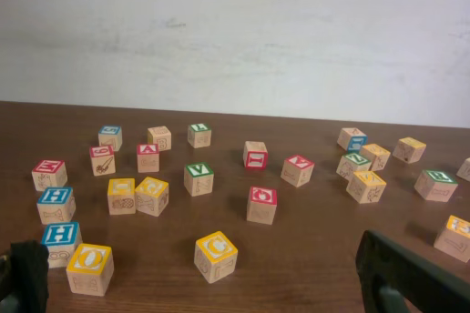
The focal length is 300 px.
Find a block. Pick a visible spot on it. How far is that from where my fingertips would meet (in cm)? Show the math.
Where the fingertips would meet: pixel (190, 254), depth ~ 9.5 cm
Block: pixel (216, 250), depth ~ 27.7 cm
Forward = object depth - fingertip depth = 27.7 - 9.5 = 18.2 cm
Right of the fingertips ~ 2.2 cm
Down from the fingertips ~ 6.1 cm
Straight-line distance = sqrt(forward**2 + right**2 + down**2) = sqrt(18.2**2 + 2.2**2 + 6.1**2) = 19.3 cm
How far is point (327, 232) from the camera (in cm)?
34.7
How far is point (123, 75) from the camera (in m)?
0.597
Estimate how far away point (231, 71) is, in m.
0.588
